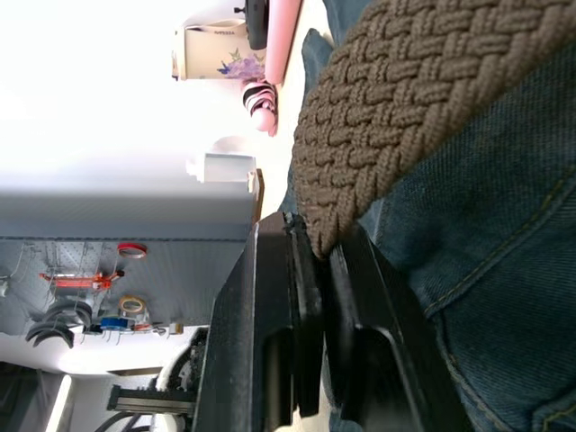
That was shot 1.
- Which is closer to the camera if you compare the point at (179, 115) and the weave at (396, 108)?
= weave at (396, 108)
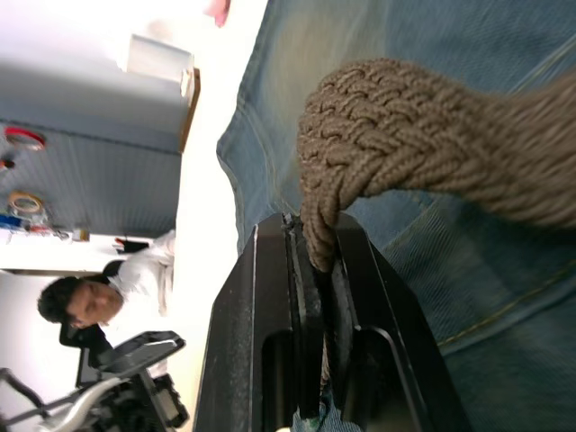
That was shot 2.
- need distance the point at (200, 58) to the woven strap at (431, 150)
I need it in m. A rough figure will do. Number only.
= 0.83
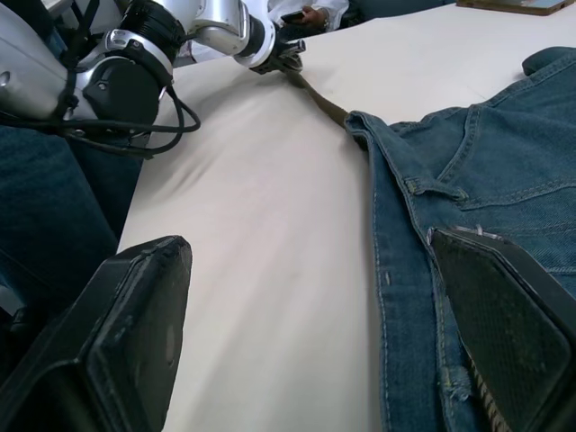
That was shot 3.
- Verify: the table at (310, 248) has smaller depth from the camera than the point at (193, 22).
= yes
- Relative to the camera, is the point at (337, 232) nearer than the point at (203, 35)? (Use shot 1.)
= yes
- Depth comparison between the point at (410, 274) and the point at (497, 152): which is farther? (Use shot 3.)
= point at (497, 152)
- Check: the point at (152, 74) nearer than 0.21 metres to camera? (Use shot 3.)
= no
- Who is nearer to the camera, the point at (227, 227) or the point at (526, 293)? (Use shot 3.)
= point at (526, 293)
